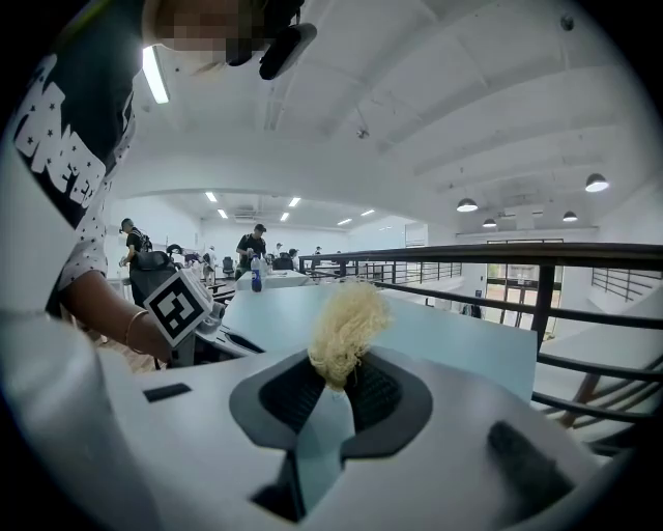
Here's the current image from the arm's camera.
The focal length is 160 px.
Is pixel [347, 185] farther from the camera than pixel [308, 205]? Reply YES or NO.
NO
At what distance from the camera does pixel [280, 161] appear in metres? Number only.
2.56
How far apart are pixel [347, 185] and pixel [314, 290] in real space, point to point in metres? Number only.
3.01
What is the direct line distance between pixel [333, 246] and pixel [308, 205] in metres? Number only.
1.91
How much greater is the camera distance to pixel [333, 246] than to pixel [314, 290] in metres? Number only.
5.37
